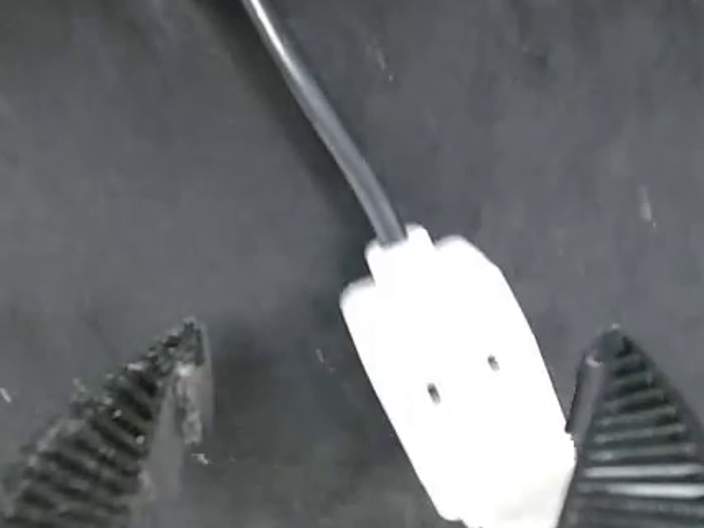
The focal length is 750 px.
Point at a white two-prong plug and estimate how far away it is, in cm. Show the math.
Position in the image: (439, 329)
Edge pixels: (397, 430), (541, 358)
Apparent span = sqrt((541 - 397)^2 + (430 - 358)^2) = 161 px
Physical span ≈ 3.0 cm
Distance = focal length * physical span / apparent span = 750 * 3.0 / 161 = 14.0 cm
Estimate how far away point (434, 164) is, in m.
0.138
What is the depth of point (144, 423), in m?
0.102
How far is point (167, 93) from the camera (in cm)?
13.0
